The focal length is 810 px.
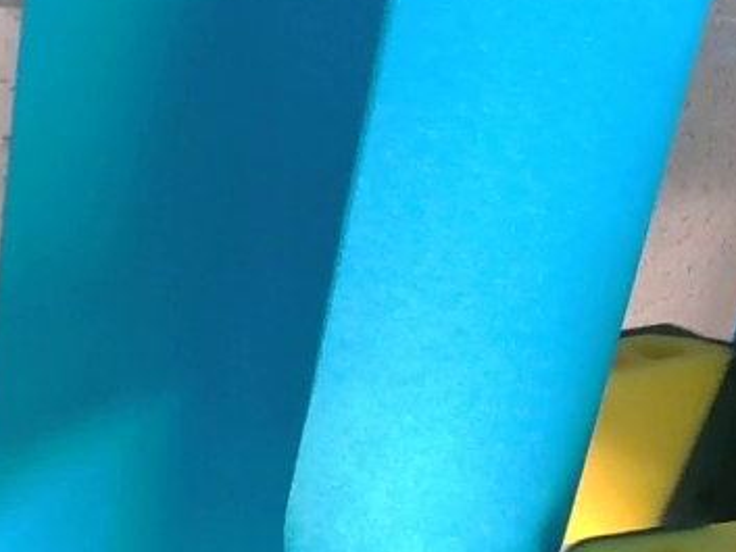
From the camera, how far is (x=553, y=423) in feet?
0.350

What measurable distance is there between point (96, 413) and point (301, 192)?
4.0cm

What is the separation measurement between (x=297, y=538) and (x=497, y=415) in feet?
0.095

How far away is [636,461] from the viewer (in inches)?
7.07

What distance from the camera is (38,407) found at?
0.314 feet

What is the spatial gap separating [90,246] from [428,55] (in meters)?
0.045

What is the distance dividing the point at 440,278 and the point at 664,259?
0.916 ft

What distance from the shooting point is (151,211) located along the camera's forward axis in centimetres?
9.8

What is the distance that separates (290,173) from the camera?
108mm

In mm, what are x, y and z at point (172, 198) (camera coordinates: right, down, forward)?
(-24, -10, 100)

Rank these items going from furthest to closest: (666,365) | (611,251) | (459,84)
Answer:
(666,365), (611,251), (459,84)

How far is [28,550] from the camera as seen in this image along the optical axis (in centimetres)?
10.0

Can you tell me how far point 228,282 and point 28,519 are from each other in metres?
0.040

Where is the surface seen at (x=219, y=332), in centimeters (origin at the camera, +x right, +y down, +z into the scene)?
(-2.0, 0.8, 10.8)

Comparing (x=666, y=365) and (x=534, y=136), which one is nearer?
(x=534, y=136)

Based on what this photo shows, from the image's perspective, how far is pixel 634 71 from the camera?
96 millimetres

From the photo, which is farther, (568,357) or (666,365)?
(666,365)

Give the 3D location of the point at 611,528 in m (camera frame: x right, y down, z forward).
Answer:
(0.054, 0.056, 0.182)

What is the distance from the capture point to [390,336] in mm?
86

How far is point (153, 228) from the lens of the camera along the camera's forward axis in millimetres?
99

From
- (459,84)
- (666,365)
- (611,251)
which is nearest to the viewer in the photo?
(459,84)
